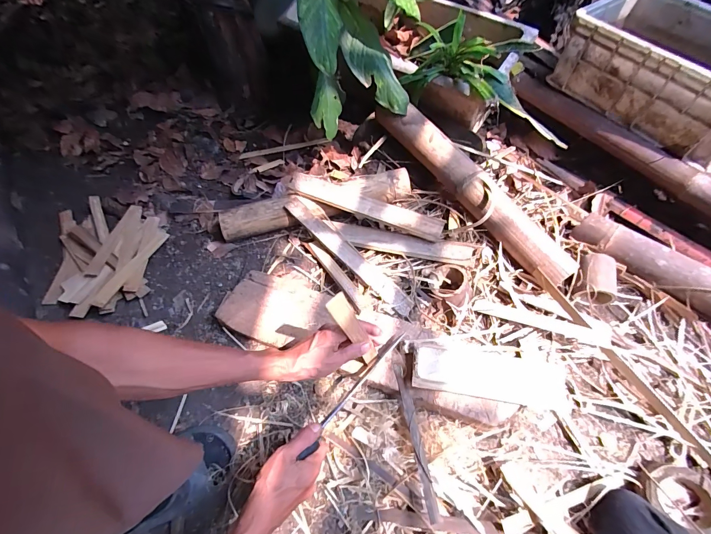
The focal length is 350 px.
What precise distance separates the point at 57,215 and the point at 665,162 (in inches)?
53.70

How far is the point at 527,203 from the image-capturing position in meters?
0.821

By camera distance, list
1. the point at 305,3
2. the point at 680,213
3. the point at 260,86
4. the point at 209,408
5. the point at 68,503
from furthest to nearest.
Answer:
the point at 260,86
the point at 680,213
the point at 305,3
the point at 209,408
the point at 68,503

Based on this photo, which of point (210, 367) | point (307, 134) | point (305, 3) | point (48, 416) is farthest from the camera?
point (307, 134)

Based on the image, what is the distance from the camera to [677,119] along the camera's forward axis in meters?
0.667

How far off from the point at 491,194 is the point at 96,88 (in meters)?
1.527

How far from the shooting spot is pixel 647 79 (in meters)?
0.675

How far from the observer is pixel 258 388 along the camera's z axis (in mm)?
609

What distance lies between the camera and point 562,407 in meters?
0.569

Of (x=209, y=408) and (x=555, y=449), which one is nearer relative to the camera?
(x=555, y=449)

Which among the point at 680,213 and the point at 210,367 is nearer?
the point at 210,367

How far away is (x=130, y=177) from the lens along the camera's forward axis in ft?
3.206

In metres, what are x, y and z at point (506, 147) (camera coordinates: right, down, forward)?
(0.410, -0.324, 0.938)

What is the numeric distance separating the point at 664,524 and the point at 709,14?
0.988 meters

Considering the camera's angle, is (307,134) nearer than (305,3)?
No

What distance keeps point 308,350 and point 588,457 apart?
450mm

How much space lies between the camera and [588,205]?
0.790m

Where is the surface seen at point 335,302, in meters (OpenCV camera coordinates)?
(-0.023, 0.042, 0.407)

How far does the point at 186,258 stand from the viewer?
31.40 inches

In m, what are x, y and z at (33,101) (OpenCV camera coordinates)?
(-1.236, -0.634, 1.344)

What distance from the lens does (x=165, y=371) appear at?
38.8cm

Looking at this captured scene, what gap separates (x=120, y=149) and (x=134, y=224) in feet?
1.346

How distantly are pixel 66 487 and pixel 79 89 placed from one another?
1662 mm
